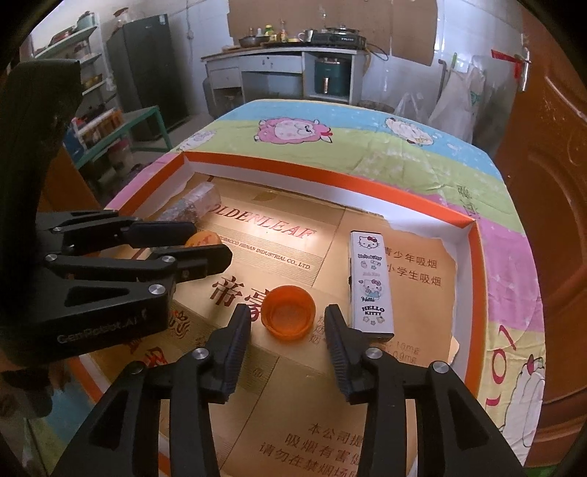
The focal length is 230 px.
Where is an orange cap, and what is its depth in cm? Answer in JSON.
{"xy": [290, 315], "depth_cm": 12.9}
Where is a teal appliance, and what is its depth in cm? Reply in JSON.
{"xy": [332, 75], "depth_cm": 115.7}
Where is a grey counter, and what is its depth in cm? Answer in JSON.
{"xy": [279, 66], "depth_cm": 113.9}
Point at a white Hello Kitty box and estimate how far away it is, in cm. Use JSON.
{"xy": [370, 281], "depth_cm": 13.0}
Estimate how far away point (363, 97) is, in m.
1.408
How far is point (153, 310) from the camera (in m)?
0.069
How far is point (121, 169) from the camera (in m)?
1.432
